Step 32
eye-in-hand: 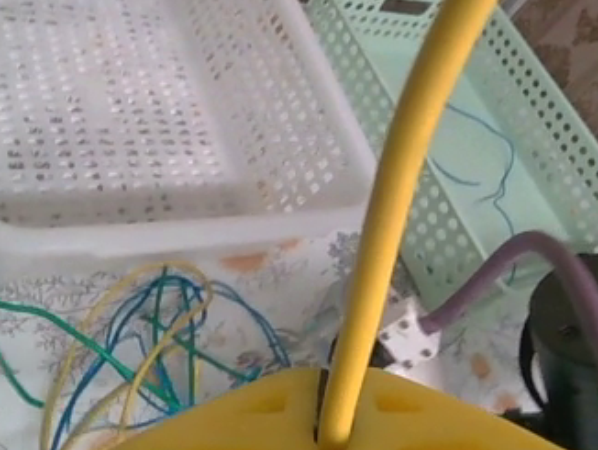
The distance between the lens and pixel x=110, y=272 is 0.453 metres.
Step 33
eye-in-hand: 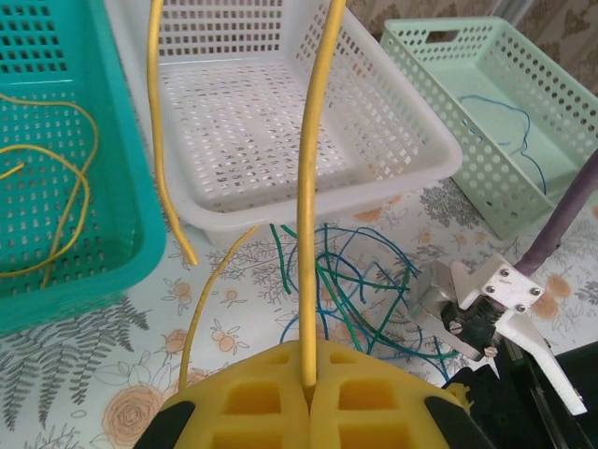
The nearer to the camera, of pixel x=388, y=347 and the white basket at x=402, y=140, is pixel x=388, y=347.
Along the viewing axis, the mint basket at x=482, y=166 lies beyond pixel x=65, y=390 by 0.165 metres.
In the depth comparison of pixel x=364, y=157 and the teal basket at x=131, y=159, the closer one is the teal basket at x=131, y=159.
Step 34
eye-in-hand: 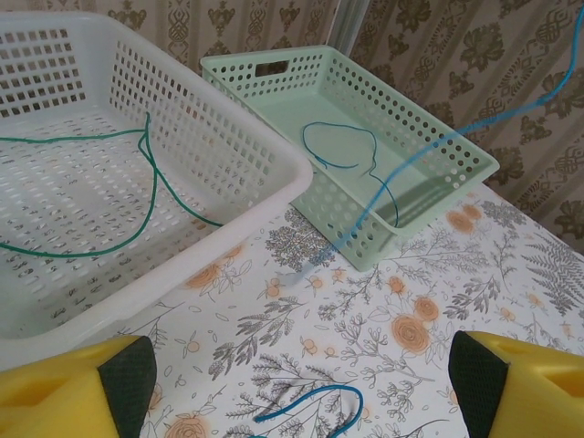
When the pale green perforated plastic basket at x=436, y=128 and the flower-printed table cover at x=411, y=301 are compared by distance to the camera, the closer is the flower-printed table cover.
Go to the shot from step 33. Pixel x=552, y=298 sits 0.400 metres from the camera.
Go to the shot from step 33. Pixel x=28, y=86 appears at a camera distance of 0.391 metres.
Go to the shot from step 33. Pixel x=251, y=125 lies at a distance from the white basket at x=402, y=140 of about 0.178 metres.
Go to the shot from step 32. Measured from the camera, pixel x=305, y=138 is 0.501 metres away.
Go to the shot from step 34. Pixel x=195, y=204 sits 0.386 metres from the camera.
